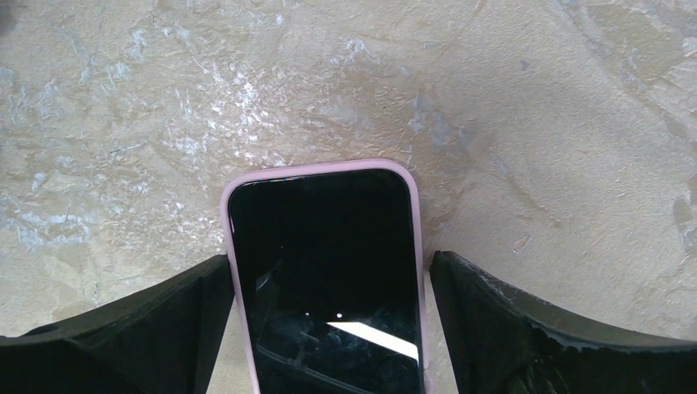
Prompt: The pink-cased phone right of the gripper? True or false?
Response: false

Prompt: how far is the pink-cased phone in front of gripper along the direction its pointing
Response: ~1.5 centimetres

